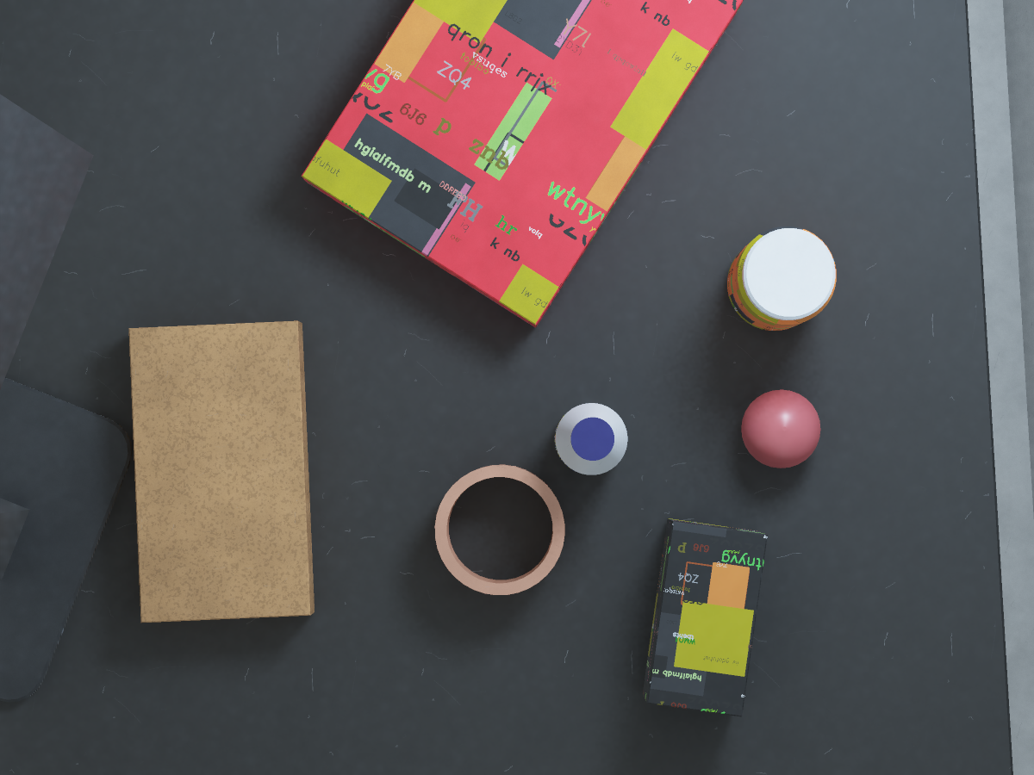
Taking 4 meters as the threshold, is the bottle near [591, 438] beyond it from the camera?
Nope.
The box near [704, 617] — depth, in m? Answer in a sentence.
It's 1.94 meters away.
What is the depth value of the jar near [781, 278], in m? Tell me briefly.
Approximately 1.89 meters.
Estimate depth: the point at [759, 251]. [m] Tell me briefly.
Close to 1.89 meters.
